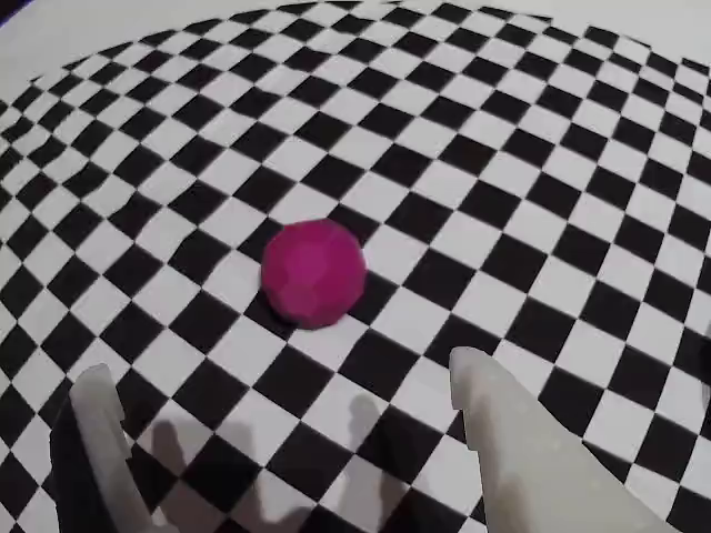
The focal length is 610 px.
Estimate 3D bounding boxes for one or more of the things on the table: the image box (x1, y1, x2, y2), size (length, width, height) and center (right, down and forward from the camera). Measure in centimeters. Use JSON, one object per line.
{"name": "magenta faceted ball", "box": [261, 219, 367, 329], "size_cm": [3.2, 2.6, 3.3], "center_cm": [-1.3, 0.6, 19.6]}

